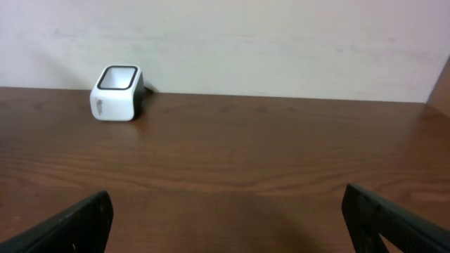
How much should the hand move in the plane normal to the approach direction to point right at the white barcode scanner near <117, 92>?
209 mm to the left, then 55 mm down
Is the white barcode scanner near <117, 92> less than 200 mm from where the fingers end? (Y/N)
N
